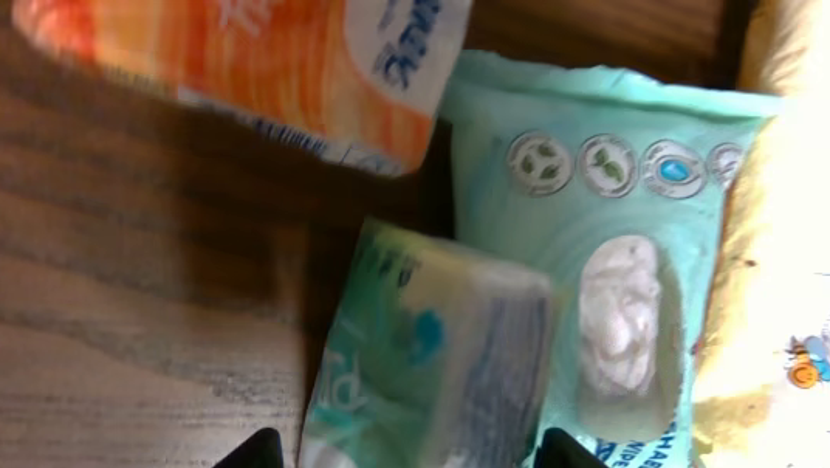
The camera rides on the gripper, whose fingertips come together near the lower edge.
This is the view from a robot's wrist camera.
Prompt: fingers -> the small orange packet at pixel [327, 70]: lateral, vertical, depth? Answer in m.
Response: Left by 0.013 metres, up by 0.066 metres, forward by 0.028 metres

Prompt: Do you need to move left to be aligned with the pale green soft plastic pouch at pixel [598, 152]? Answer yes or no.
Response: No

Prompt: fingertips to the pale green soft plastic pouch at pixel [598, 152], forward component along the approach axis only? Answer in m.
Response: Roughly 0.036 metres

